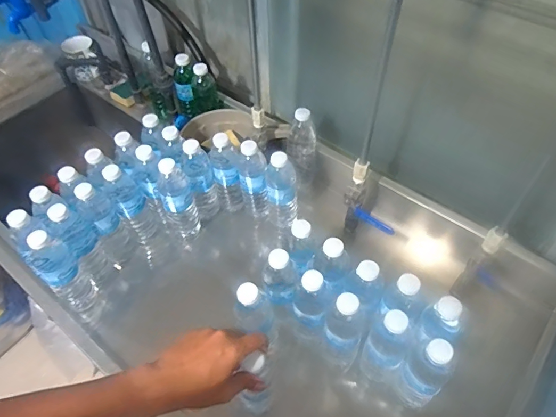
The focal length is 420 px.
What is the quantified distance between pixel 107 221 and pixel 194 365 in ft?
1.370

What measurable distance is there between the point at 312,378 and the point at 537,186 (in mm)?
525

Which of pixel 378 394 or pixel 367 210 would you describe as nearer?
pixel 378 394

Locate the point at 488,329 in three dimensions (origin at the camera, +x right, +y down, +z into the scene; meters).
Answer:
(0.385, 0.222, 0.768)

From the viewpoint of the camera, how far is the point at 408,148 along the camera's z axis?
89.9 cm

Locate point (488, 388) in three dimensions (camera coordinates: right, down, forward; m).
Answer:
(0.357, 0.305, 0.711)

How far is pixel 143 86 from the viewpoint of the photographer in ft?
3.744

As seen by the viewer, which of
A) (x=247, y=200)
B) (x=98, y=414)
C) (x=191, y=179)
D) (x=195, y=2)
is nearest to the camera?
(x=98, y=414)

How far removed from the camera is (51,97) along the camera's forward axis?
4.044 ft

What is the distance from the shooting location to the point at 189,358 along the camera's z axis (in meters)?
0.478

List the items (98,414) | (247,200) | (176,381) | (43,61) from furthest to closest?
(43,61) → (247,200) → (176,381) → (98,414)

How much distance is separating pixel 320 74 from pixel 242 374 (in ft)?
2.266

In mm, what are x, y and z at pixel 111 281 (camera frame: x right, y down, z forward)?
(-335, 146, 835)

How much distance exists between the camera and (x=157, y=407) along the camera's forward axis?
451mm

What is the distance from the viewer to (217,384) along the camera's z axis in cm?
48.2

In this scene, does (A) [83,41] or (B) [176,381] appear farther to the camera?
(A) [83,41]

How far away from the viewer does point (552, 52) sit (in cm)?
96.5

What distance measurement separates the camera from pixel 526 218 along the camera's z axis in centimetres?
77.3

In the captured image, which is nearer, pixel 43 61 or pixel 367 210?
pixel 367 210

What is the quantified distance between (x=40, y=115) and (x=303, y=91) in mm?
811

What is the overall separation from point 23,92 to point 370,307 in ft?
3.852

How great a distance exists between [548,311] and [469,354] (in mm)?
165

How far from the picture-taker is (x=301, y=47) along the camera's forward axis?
917 millimetres
